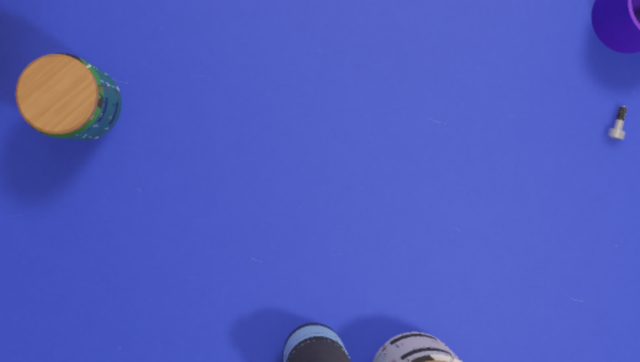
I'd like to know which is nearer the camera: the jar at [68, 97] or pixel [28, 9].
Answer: The jar at [68, 97].
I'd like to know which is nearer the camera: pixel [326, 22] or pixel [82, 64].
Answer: Pixel [82, 64].
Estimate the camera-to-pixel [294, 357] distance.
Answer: 77.0 cm.
